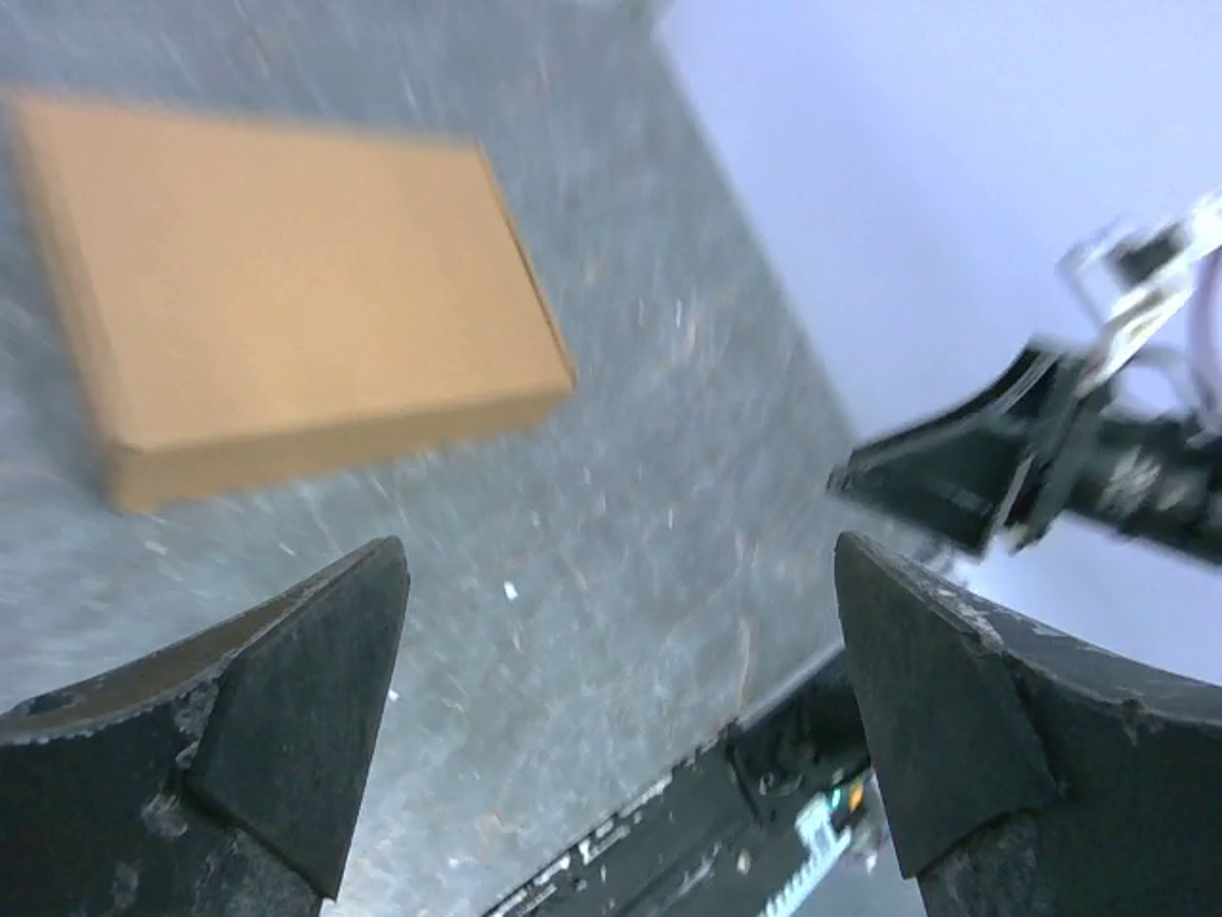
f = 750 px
the box camera distance: 381 mm.
the box - width: 261 mm.
